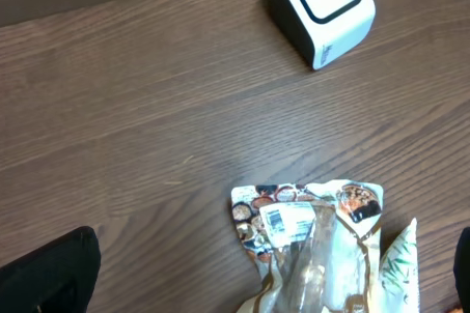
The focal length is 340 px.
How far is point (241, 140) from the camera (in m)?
0.375
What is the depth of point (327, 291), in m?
0.298
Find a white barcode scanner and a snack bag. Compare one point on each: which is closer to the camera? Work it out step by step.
White barcode scanner: pixel (320, 1), depth ≈ 35.0 cm
Snack bag: pixel (308, 226), depth ≈ 31.3 cm
Comparison: 31.3 < 35.0
Closer: snack bag
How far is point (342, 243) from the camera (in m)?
0.324
